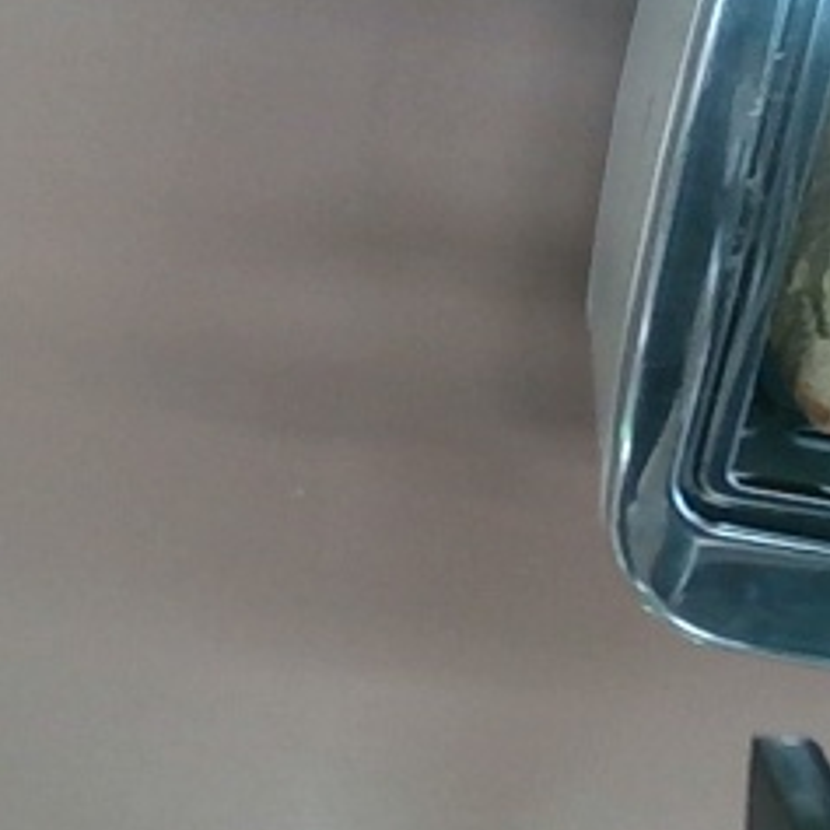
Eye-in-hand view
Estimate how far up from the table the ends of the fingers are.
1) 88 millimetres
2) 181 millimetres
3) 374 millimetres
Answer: 3
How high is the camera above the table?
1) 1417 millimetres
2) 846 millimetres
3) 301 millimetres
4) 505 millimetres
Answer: 4
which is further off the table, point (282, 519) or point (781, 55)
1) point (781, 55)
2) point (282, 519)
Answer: 1
